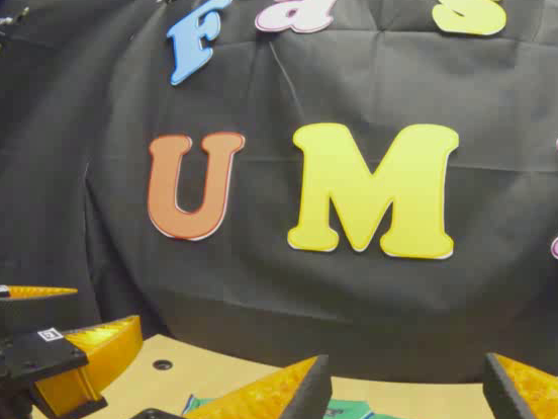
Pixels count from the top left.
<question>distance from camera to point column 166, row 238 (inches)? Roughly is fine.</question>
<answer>Approximately 34in.</answer>
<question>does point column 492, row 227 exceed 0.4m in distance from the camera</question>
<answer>Yes.</answer>
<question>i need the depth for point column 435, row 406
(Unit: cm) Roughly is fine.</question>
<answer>Approximately 51cm.</answer>
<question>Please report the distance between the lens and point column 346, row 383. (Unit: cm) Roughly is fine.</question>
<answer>Approximately 66cm.</answer>
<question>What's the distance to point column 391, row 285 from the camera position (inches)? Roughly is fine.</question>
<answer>Approximately 25in.</answer>
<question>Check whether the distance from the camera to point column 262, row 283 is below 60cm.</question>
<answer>No.</answer>
